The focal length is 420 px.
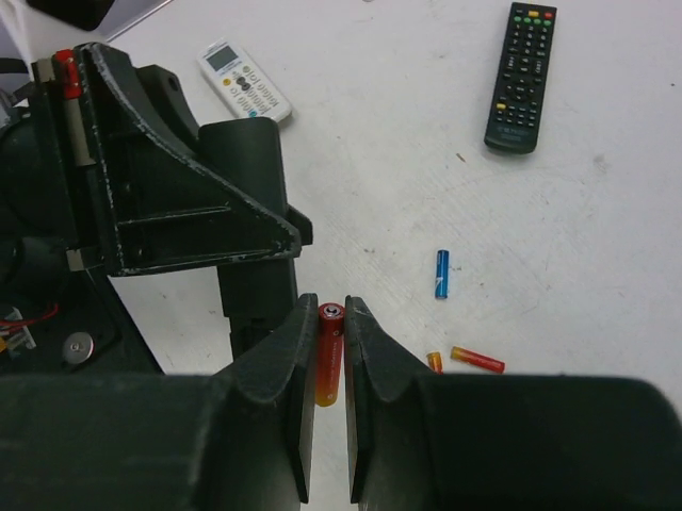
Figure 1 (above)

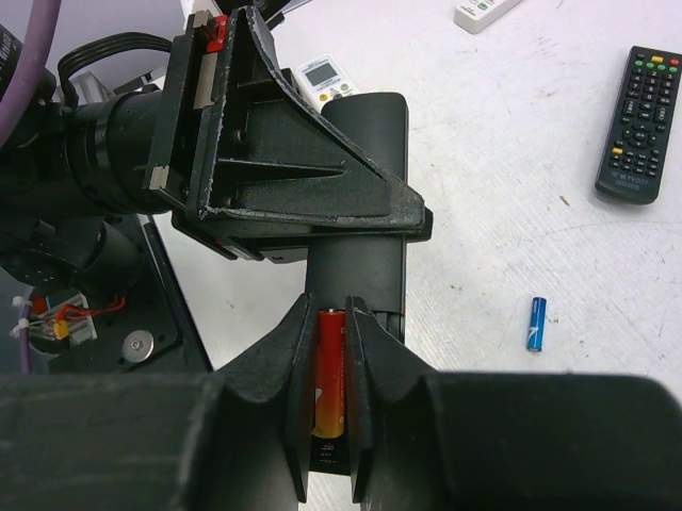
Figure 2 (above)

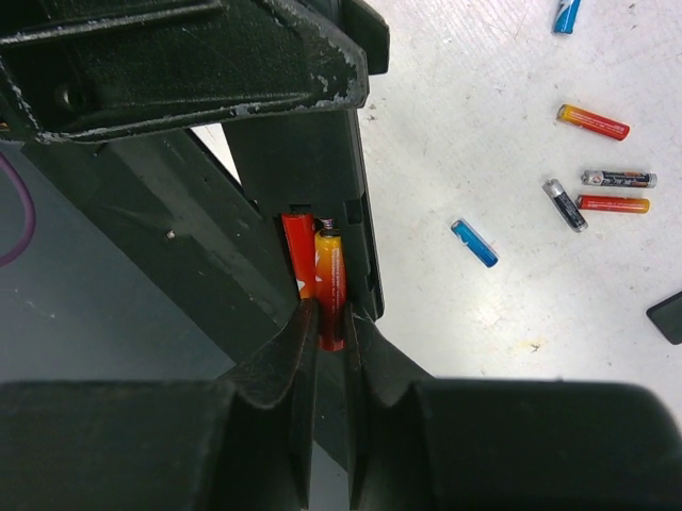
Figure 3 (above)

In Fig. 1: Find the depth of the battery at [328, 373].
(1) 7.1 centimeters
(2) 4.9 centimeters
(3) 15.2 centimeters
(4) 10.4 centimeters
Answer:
3
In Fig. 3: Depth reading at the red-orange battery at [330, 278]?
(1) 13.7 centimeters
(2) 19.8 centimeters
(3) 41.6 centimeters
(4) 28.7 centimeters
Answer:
1
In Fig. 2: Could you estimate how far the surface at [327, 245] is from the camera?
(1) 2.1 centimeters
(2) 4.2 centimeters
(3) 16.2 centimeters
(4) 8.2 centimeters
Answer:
3
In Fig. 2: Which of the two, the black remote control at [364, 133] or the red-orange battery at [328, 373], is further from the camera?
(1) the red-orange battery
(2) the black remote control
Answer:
2
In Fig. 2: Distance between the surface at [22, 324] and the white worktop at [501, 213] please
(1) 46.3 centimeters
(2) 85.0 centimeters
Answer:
1
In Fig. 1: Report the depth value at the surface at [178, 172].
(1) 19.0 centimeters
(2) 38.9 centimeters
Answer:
1
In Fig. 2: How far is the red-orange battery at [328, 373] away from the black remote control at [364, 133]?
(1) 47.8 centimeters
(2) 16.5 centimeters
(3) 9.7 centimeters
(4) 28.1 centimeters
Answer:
3
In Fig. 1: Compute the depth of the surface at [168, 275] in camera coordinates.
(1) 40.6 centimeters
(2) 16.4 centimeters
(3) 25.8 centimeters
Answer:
1
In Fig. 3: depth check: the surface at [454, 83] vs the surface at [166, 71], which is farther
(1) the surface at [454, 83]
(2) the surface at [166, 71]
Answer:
1
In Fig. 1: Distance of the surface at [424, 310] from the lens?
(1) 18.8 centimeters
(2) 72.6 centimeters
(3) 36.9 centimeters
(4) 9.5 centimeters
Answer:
3
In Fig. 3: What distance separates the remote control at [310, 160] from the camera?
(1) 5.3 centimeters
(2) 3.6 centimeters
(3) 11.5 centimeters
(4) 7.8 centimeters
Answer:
3
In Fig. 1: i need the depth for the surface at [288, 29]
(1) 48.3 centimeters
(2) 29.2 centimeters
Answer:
1
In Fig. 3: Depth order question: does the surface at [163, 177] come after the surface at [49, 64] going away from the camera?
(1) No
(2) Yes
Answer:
2
